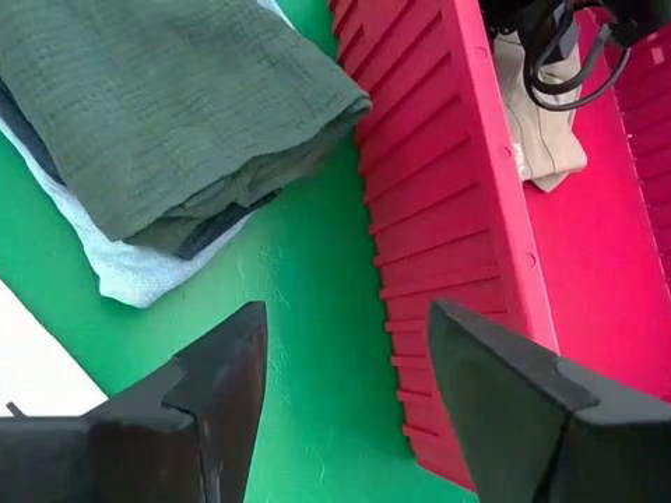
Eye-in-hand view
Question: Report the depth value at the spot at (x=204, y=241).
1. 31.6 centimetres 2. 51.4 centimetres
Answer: 1

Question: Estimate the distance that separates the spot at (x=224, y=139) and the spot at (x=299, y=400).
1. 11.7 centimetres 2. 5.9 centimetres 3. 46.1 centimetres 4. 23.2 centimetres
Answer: 4

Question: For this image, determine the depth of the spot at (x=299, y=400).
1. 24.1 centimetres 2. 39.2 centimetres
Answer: 2

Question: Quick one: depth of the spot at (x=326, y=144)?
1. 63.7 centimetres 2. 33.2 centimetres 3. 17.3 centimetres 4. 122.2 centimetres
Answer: 2

